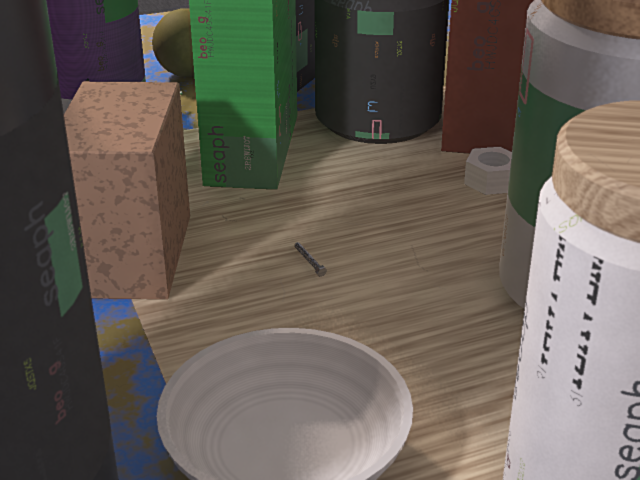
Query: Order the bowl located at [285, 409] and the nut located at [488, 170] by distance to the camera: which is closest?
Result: The bowl.
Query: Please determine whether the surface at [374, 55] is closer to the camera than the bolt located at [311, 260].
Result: No.
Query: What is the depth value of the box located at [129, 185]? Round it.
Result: 0.40 m.
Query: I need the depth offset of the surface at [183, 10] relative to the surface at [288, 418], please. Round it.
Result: 0.26 m.
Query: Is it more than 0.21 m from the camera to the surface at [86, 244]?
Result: Yes.
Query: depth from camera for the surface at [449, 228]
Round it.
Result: 0.48 m.
